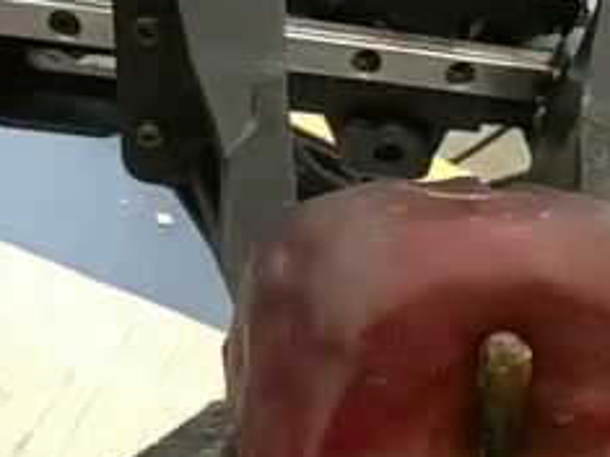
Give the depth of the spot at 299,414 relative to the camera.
Approx. 0.085m.
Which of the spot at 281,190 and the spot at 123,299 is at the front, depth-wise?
The spot at 281,190.
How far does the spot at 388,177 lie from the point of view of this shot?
Approx. 0.207m.
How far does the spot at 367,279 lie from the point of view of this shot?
Approx. 0.086m.
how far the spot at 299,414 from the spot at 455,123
Approx. 0.124m.
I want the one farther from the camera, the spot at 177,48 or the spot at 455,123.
The spot at 455,123.
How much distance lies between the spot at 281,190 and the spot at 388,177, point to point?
Approx. 0.059m.
